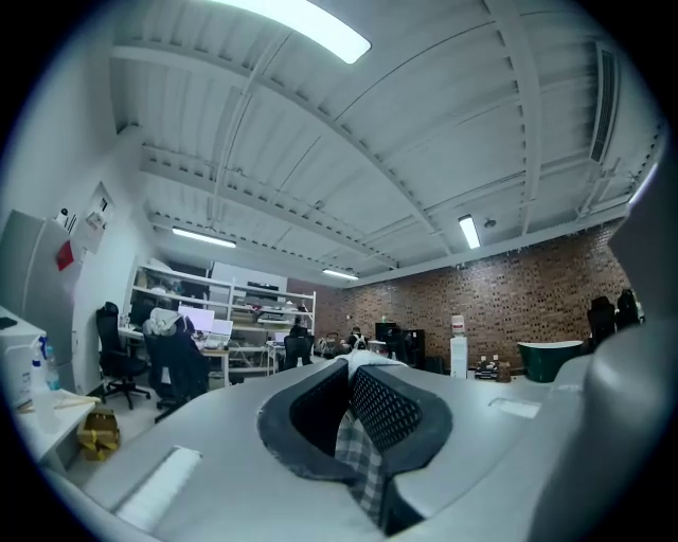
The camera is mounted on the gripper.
viewer distance to the surface at 232,351: 2.60 m
the surface at 267,257 depth value: 3.86 m
dist the surface at 267,257 to the surface at 232,351: 2.35 m
the surface at 478,337 range from camera: 2.50 m
the surface at 452,359 depth value: 2.52 m
spatial distance the surface at 478,337 to the surface at 452,359: 0.70 m
depth at the surface at 465,307: 2.83 m
depth at the surface at 368,180: 1.75 m
